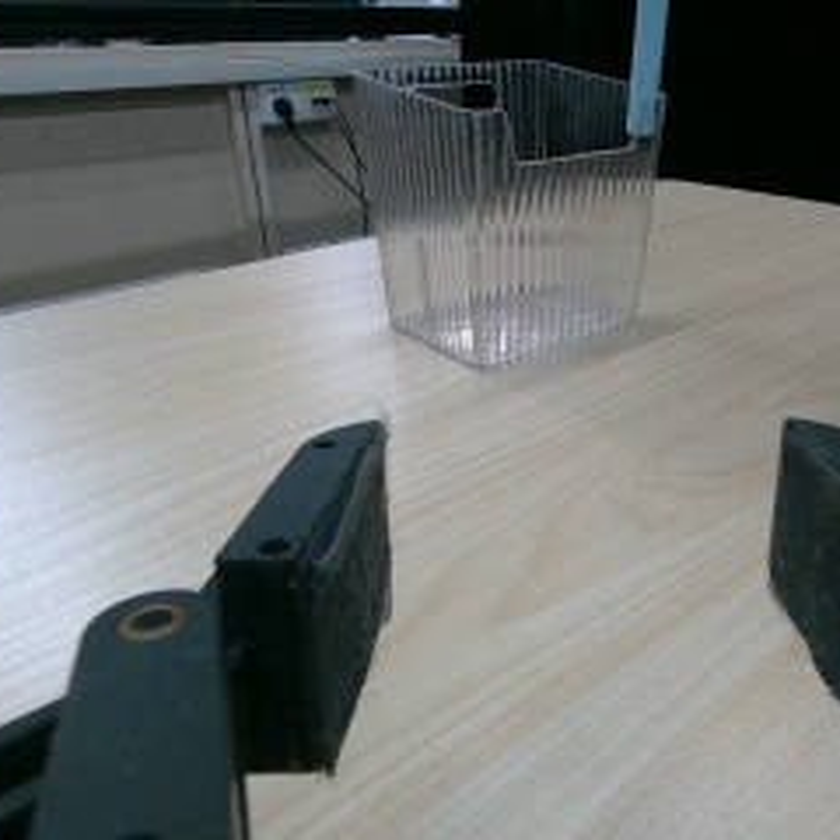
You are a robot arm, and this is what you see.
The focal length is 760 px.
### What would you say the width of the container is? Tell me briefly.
The container: about 12.1 centimetres.

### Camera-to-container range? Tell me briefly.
Estimated at 28.6 centimetres.

